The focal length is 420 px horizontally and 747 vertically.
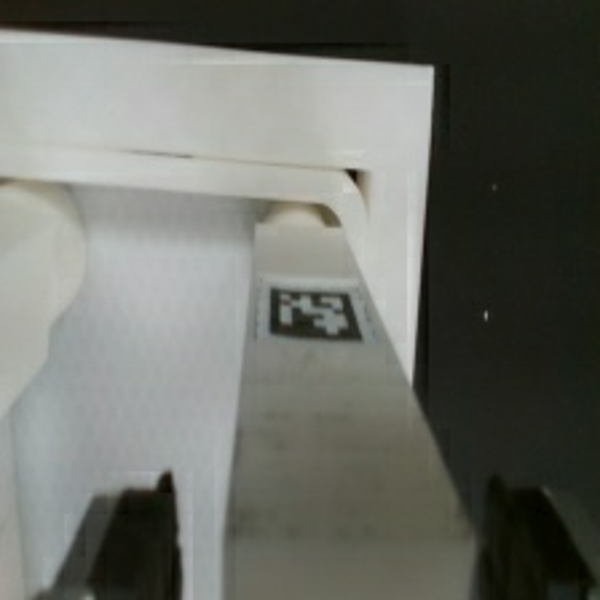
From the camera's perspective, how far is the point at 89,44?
0.139 meters

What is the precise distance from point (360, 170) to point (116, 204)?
0.099 meters

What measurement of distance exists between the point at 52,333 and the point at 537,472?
225 millimetres

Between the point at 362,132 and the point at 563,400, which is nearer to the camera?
the point at 362,132

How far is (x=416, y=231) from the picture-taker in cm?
15.4

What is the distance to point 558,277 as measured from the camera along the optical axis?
0.191 metres

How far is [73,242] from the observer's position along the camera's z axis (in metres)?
0.165

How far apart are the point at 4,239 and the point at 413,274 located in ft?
0.445

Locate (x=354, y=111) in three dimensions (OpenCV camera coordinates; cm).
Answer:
(1.8, -3.6, 14.8)

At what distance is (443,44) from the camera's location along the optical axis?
172 mm

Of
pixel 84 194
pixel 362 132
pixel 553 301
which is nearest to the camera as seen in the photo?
pixel 362 132

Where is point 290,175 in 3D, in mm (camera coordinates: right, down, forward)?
(-5, -24, 150)

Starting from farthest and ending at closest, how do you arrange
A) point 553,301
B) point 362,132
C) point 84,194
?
point 553,301 > point 84,194 > point 362,132

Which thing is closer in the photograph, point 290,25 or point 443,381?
point 290,25

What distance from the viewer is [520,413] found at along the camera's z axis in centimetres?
20.1

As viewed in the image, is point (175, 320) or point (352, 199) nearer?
point (352, 199)

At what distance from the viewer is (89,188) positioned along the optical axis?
0.560 feet

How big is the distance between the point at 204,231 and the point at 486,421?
0.455ft

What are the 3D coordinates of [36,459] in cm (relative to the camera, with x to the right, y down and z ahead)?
(-12.0, 4.1, 19.0)

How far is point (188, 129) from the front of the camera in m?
0.145

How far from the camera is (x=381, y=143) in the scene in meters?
0.150

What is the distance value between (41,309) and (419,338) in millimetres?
150
